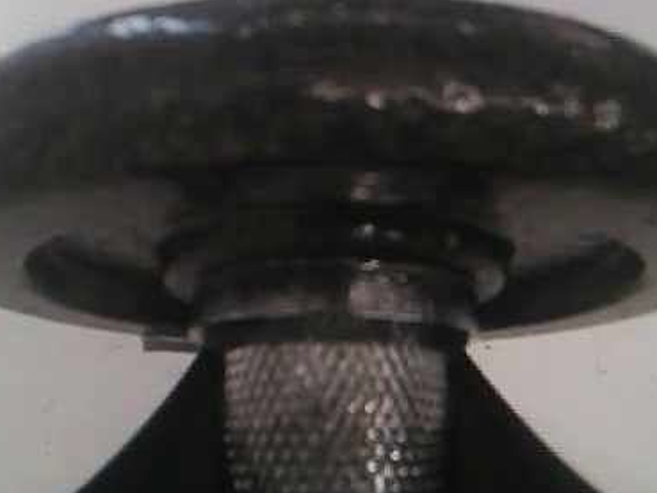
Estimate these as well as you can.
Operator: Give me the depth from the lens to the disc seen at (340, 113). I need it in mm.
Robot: 55 millimeters
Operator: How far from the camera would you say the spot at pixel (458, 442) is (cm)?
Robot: 8.9 centimeters
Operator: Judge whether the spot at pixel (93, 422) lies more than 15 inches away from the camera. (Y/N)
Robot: N
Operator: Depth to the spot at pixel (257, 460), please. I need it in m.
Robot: 0.082 meters
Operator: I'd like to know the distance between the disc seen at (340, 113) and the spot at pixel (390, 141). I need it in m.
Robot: 0.004 meters
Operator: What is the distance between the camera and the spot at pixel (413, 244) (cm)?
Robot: 7.7 centimeters
